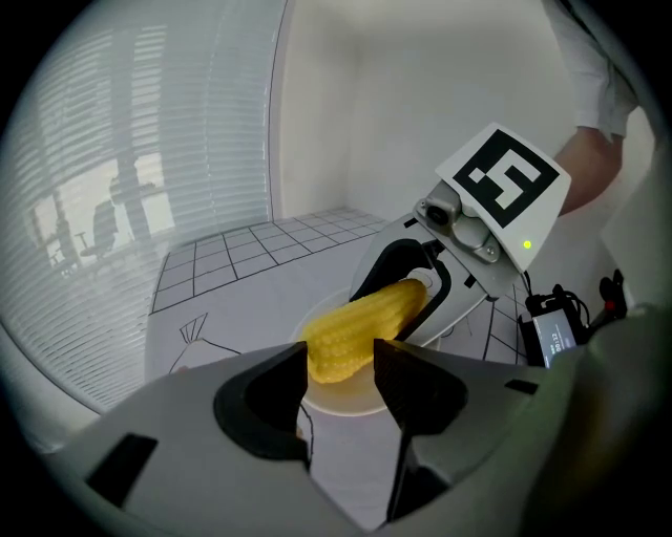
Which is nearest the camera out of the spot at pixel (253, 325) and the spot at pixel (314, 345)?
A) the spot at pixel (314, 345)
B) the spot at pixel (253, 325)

A

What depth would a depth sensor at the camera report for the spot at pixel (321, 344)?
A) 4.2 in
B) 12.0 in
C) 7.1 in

A

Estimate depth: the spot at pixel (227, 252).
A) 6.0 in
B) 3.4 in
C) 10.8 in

C

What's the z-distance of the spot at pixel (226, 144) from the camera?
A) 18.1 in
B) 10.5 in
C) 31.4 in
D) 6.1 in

B

